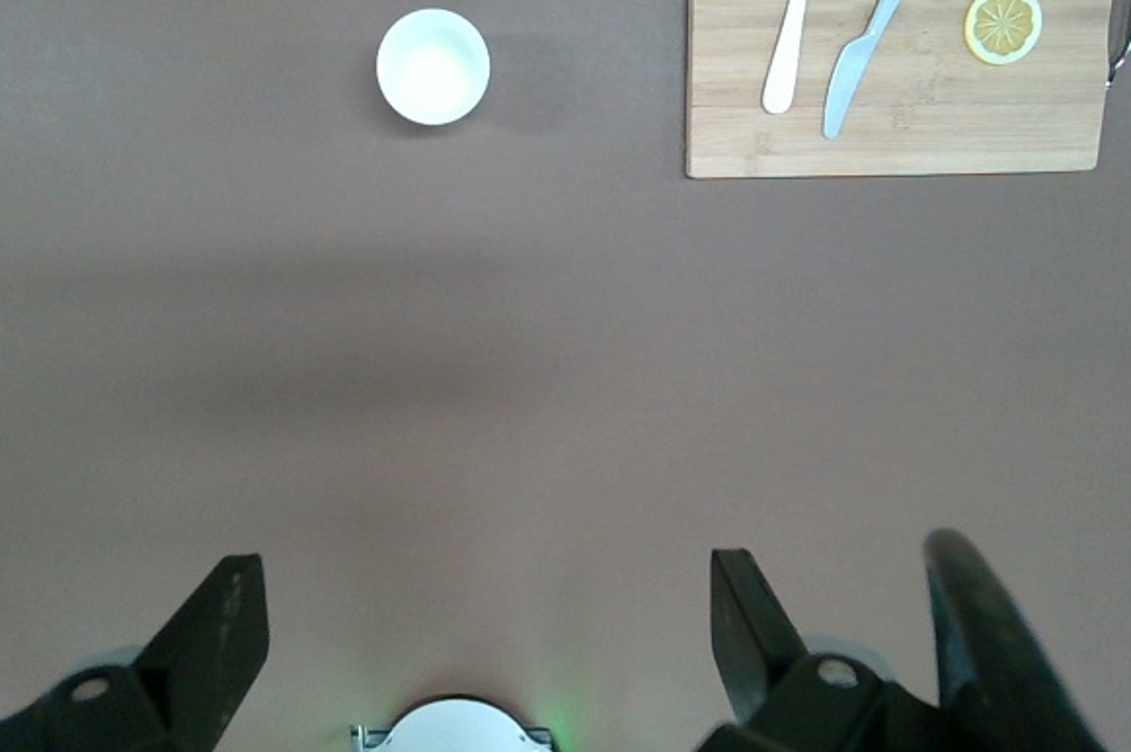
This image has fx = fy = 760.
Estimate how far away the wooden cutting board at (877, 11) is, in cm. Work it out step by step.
Real span ≈ 32.3 cm
Endpoints: (691, 14), (1110, 9)
Apparent span = sqrt((1110 - 691)^2 + (14 - 9)^2) = 419 px
Depth = focal length * real span / apparent span = 760 * 32.3 / 419 = 58.6 cm
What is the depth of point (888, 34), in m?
0.573
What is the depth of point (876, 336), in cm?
63.2
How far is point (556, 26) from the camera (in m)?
0.581
